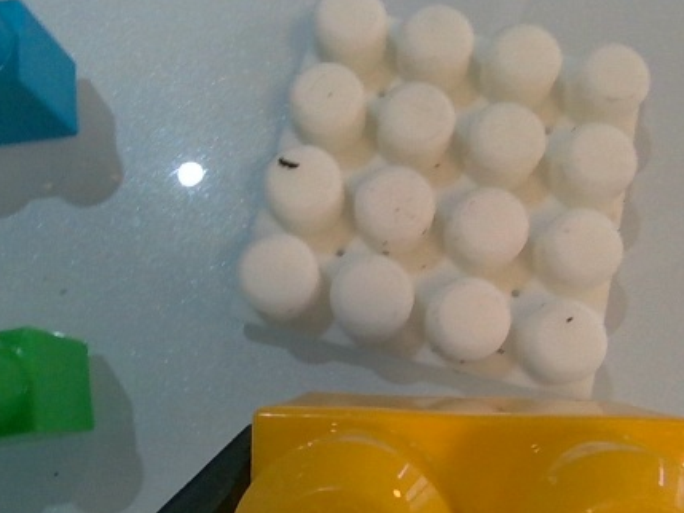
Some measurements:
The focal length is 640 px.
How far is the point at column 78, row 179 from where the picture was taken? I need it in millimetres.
245 mm.
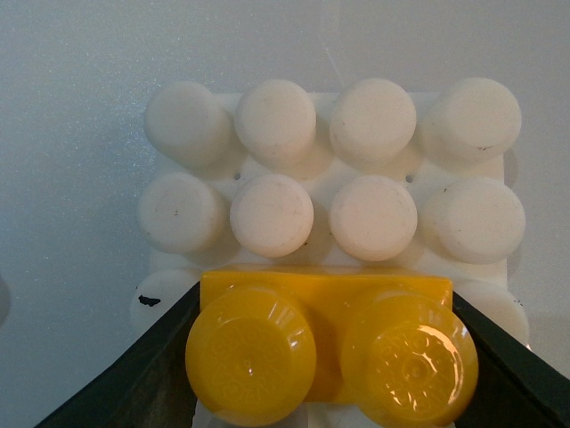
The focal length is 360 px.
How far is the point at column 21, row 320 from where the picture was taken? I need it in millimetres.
141 mm.
